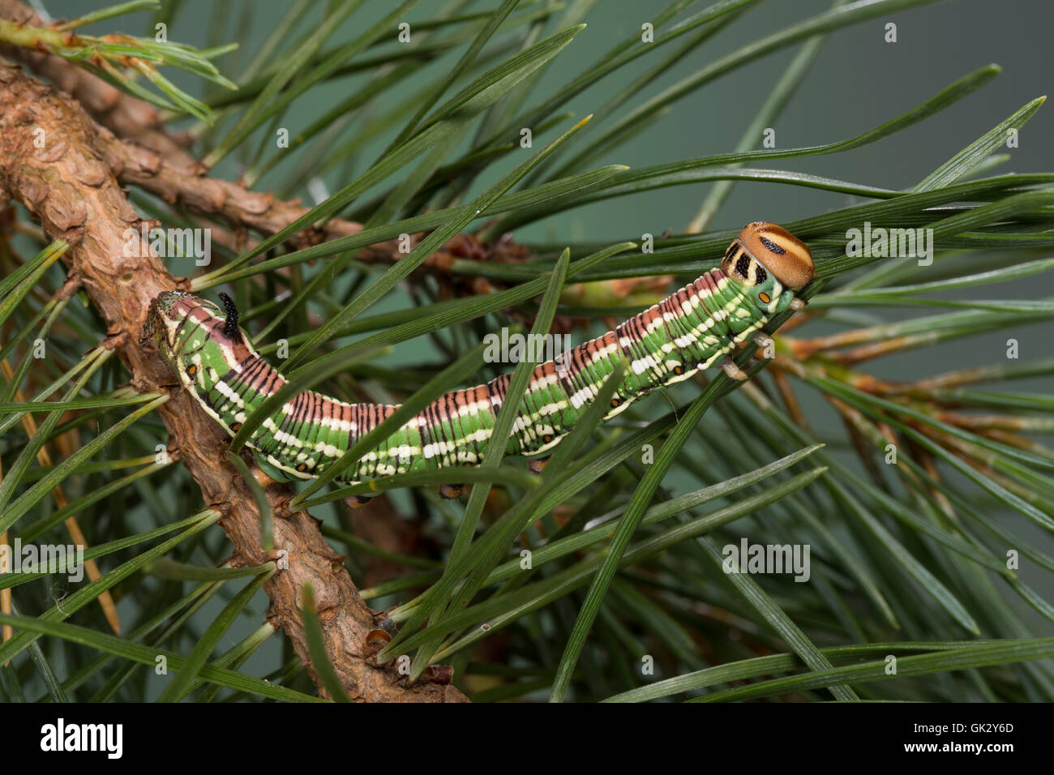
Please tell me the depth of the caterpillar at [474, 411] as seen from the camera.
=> 11.6 cm from the camera.
